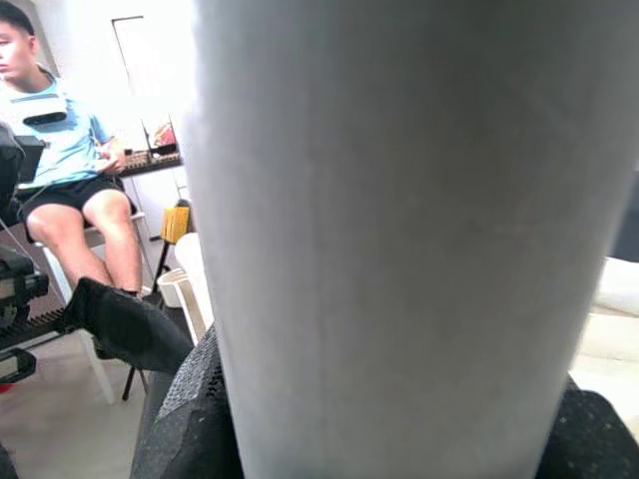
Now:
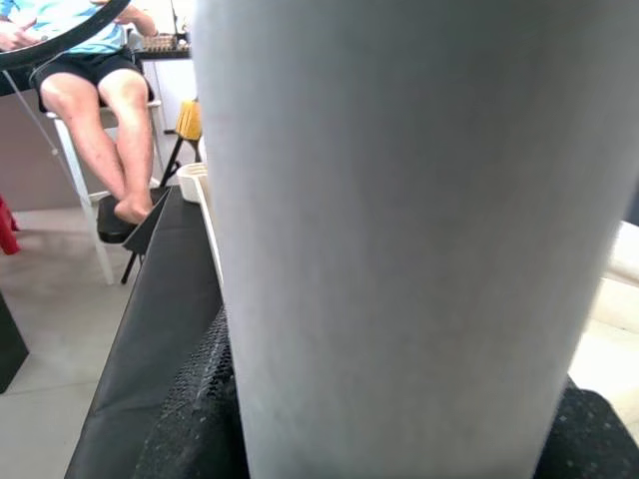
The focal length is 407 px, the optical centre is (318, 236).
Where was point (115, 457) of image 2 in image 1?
out of view
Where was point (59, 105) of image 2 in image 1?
[44, 234]
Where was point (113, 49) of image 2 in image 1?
[94, 173]
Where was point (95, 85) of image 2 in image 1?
[79, 209]
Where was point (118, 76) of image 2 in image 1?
[101, 197]
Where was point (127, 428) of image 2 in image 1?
out of view
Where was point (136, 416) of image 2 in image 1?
out of view
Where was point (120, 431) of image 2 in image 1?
out of view
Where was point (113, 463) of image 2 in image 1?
out of view
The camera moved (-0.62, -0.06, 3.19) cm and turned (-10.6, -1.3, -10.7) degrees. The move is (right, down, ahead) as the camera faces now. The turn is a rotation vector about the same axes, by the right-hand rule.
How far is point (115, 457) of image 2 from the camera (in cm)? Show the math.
Match in image 1: out of view, so can't triangulate
Depth ≈ 19.2 cm
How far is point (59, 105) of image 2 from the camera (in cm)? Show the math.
Match in image 1: (44, 234)
Lens distortion: small
With the camera's turn undone = (44, 234) rotated by (10.6, 1.3, 10.7) degrees = (62, 107)
Parallax in x = 62 - 59 = 3 px, too small to triangulate
Depth ≈ 102.6 cm
